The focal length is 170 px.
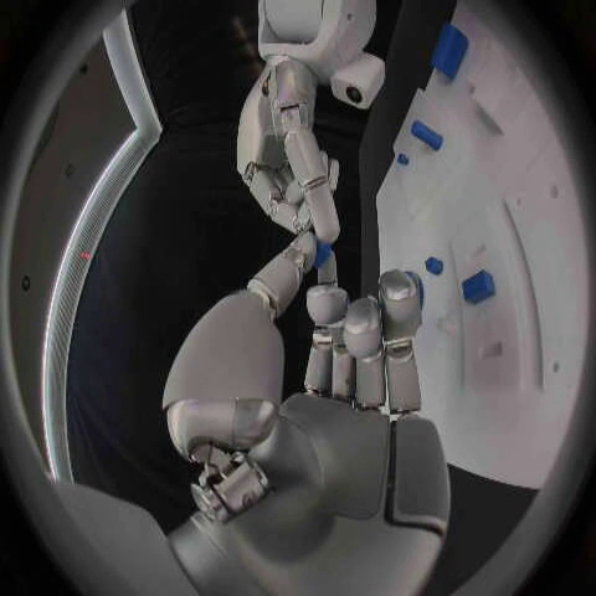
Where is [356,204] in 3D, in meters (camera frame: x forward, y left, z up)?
(0.579, -0.215, 0.283)

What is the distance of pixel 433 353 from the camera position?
0.455ft

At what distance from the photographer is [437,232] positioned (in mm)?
149

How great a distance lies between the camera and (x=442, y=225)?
5.51 inches

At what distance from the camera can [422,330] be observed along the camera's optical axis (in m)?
0.164

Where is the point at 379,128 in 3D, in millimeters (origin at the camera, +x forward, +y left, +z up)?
(359, -230, 394)

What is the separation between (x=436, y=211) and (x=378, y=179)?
0.943ft

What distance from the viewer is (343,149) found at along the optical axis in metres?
0.630

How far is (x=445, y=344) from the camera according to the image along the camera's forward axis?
12.5 centimetres

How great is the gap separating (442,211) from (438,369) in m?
0.138

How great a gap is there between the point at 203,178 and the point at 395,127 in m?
0.717

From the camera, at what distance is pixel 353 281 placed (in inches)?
20.33

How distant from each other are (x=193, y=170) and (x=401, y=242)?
2.794ft

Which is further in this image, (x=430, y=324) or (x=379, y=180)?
(x=379, y=180)

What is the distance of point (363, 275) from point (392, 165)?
25.4cm

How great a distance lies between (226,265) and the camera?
542 millimetres

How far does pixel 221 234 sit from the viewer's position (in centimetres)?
55.8

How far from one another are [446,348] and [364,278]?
0.342m

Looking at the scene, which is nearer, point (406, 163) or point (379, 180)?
point (406, 163)

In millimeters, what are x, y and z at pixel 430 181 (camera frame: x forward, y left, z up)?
(153, -164, 117)
